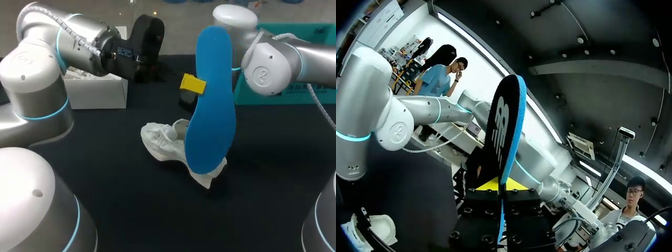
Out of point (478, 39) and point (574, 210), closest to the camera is point (574, 210).
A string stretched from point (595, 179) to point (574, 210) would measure 635 cm.
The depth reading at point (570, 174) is 528 cm.
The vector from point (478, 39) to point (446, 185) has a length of 300 cm.
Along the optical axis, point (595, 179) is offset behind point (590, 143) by 165 cm.
